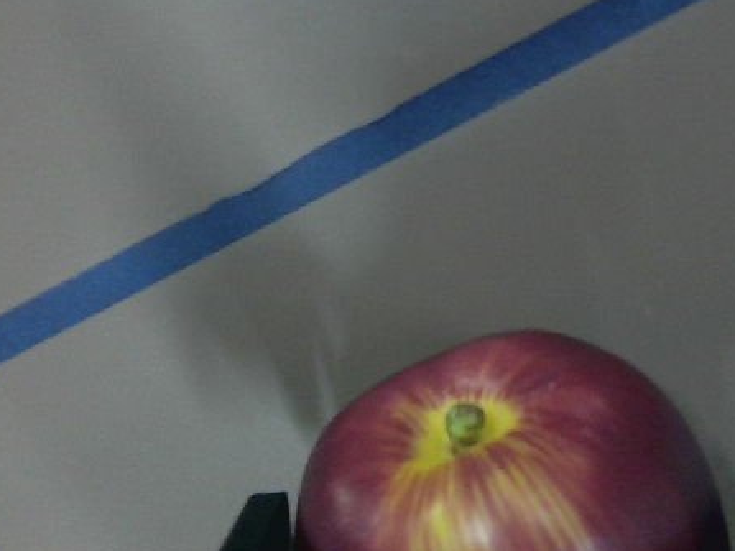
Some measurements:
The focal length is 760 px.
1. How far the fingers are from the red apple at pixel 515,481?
2.9 centimeters
